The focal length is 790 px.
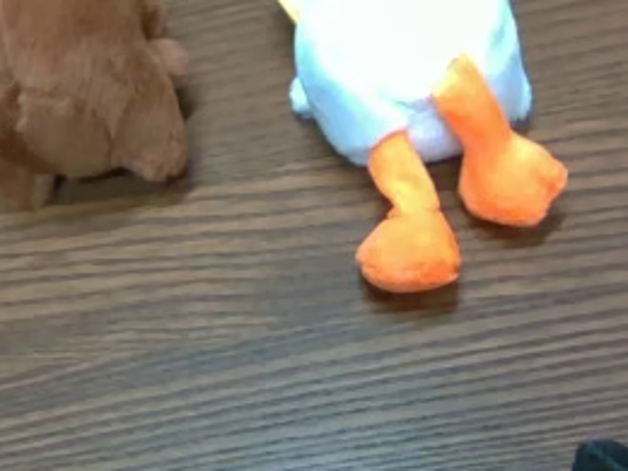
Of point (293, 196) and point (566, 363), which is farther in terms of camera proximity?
point (293, 196)

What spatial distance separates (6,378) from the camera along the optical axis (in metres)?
0.249

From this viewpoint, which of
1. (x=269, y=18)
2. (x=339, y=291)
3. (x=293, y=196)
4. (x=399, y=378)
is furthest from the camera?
(x=269, y=18)

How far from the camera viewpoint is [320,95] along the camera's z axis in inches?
10.90

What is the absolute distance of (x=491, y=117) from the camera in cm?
25.8

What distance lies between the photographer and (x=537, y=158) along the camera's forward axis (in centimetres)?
26.3

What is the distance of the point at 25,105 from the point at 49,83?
1.2 centimetres

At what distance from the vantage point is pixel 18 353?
25.5cm

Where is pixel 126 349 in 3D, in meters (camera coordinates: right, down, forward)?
(-0.062, 0.037, 0.254)

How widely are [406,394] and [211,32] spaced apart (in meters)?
0.198

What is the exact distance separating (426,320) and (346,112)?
0.073 m

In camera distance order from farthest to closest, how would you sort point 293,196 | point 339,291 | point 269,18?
point 269,18 → point 293,196 → point 339,291

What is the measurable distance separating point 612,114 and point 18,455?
241 mm

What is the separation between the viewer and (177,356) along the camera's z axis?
0.252 meters

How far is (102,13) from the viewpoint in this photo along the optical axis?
25.7 centimetres

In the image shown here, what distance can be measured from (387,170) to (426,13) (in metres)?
0.051

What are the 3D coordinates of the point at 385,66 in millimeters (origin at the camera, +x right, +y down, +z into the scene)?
(22, -54, 256)

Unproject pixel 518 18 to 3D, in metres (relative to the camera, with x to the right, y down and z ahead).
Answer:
(0.085, -0.093, 0.349)

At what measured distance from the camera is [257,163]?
305 mm

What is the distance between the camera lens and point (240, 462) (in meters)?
0.229

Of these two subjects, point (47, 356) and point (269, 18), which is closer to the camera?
point (47, 356)

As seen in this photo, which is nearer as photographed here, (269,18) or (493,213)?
(493,213)

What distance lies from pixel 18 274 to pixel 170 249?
0.188 feet
